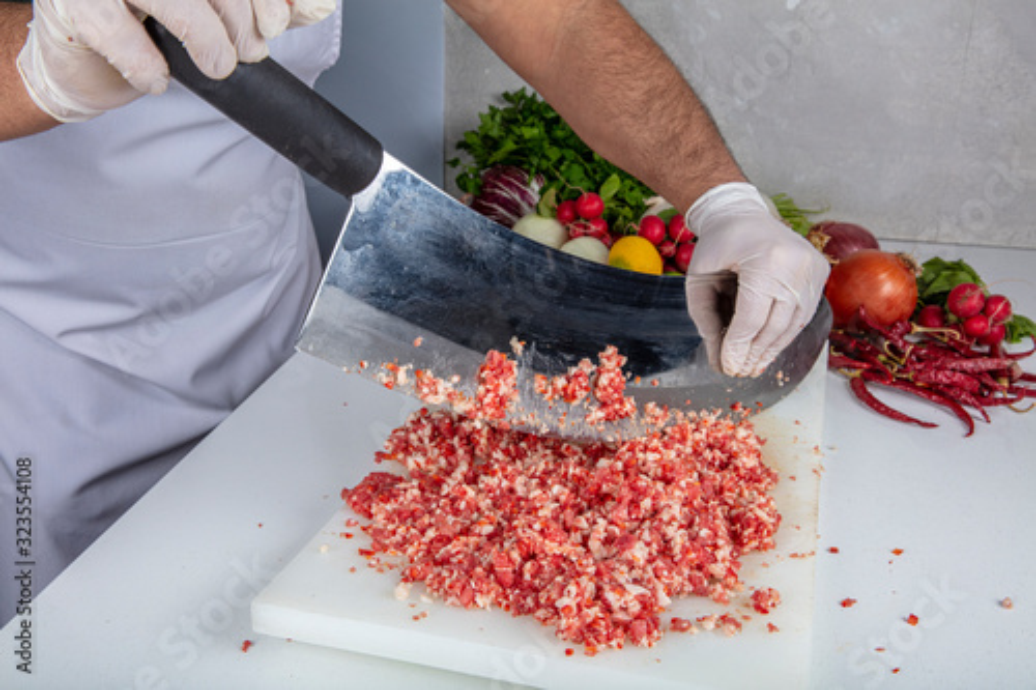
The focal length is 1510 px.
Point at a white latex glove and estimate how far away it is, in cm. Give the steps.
Position in the image: (759, 278)
Edges: (734, 183), (763, 369)
Size in pixels = √((763 − 734)² + (369 − 183)²) = 188 px
Real size ≈ 12.1 cm
Depth = focal length × real size ÷ size in pixels = 1510 × 12.1 ÷ 188 = 97.2 cm
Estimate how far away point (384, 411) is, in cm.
106.7
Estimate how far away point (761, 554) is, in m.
0.920
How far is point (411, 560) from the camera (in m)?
0.903
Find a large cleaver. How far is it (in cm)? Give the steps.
Position in the image: (475, 280)
Edges: (152, 32), (767, 405)
Size in pixels = √((767 − 152)² + (405 − 32)²) = 719 px
Real size ≈ 44.8 cm
Depth = focal length × real size ÷ size in pixels = 1510 × 44.8 ÷ 719 = 94.1 cm
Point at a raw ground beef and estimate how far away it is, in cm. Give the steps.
Position in the image: (570, 519)
Edges: (351, 506), (778, 523)
Size in pixels = √((778 − 351)² + (523 − 506)²) = 427 px
Real size ≈ 25.9 cm
Depth = focal length × real size ÷ size in pixels = 1510 × 25.9 ÷ 427 = 91.6 cm
